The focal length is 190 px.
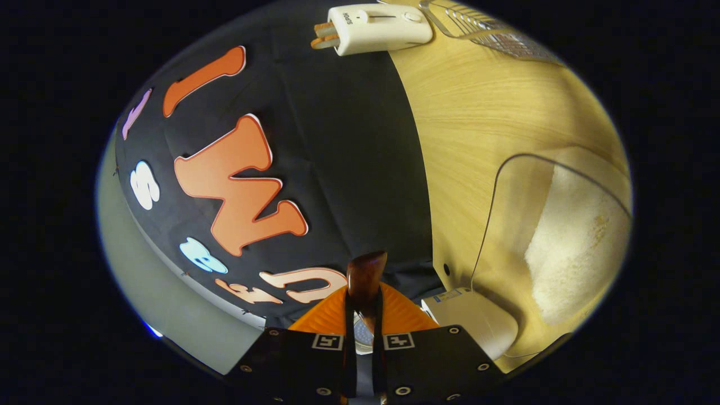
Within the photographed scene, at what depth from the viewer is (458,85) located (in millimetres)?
195

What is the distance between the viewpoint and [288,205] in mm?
392

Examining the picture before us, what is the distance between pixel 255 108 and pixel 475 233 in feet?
1.869

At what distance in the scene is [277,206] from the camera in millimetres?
387

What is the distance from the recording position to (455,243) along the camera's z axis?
1.446ft

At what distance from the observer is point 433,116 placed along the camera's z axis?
0.320m

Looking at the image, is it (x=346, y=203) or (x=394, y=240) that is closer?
(x=346, y=203)

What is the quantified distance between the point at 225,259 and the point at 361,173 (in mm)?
535

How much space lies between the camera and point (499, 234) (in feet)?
0.829

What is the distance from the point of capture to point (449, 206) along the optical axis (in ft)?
1.396

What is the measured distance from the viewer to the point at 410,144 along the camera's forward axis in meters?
0.421

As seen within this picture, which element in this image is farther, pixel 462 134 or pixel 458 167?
pixel 458 167

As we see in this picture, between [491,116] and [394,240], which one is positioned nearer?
[491,116]

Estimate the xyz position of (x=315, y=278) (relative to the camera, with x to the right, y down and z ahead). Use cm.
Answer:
(-14.7, 26.2, 52.5)

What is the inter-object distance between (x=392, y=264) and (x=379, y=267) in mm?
527

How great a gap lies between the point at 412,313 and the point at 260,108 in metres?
0.436

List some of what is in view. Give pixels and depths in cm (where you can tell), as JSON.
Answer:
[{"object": "wooden spoon", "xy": [365, 278], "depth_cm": 10.3}, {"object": "white toaster", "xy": [377, 25]}]

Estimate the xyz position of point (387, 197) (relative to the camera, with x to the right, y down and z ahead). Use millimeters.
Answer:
(68, -30, 463)
